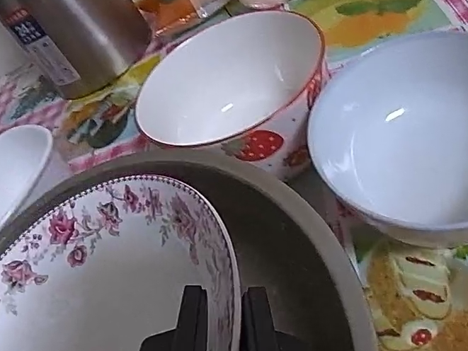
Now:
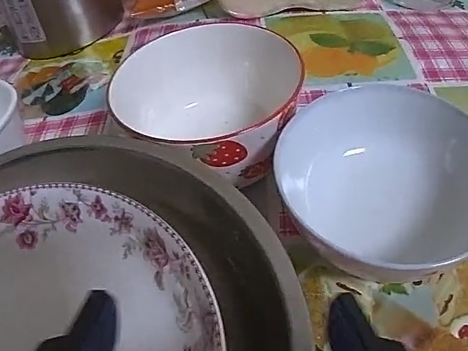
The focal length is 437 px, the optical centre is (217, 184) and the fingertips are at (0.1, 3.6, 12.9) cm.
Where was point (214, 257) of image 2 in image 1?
[266, 254]
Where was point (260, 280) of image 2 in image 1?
[309, 270]
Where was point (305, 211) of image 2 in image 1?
[354, 188]
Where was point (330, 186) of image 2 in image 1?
[377, 155]
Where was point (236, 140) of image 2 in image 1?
[266, 128]
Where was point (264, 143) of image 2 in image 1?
[298, 125]
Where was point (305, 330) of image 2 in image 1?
[363, 317]
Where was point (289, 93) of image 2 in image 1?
[312, 67]
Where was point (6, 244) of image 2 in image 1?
[59, 266]
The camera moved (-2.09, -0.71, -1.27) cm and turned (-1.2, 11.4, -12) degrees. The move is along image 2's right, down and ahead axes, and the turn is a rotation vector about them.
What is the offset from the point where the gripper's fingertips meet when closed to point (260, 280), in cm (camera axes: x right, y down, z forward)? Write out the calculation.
Match in image 1: (309, 270)
Lens distortion: small
With the camera's turn undone = (309, 270) rotated by (1.2, -11.4, 12) degrees = (203, 267)
Parallax in x = 203 − 260 = -57 px
Pixels from centre = 203 − 217 = -14 px
Depth = (focal length × move right − pixels from centre × move ahead) / parallax = (437 × (-2.09) − (-14) × (-1.27)) / (-57) = (-913.33 − 17.78) / (-57) = -931.11 / (-57) = 16.3 cm
Right of the camera = (x − centre x) × depth / focal length = (260 − 217) × 16.3 / 437 = 1.6 cm
Down from the camera = (y − centre y) × depth / focal length = (280 − 184) × 16.3 / 437 = 3.6 cm
From the fingertips = (right, down, depth) − fingertips = (1.6, 3.6, 16.3) − (0.1, 3.6, 12.9) = (1.5, 0.0, 3.4) cm
Would closing now pinch that exact spot? no
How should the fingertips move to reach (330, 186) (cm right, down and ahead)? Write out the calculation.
Match in image 1: (377, 155)
Lens distortion: too large to triangulate
Depth ≈ 22.4 cm
Right of the camera = (x − centre x) × depth / focal length = (330 − 217) × 22.4 / 437 = 5.8 cm
Down from the camera = (y − centre y) × depth / focal length = (186 − 184) × 22.4 / 437 = 0.1 cm
From the fingertips = (right, down, depth) − fingertips = (5.8, 0.1, 22.4) − (0.1, 3.6, 12.9) = (5.7, -3.5, 9.5) cm
Would closing now pinch that exact spot? no
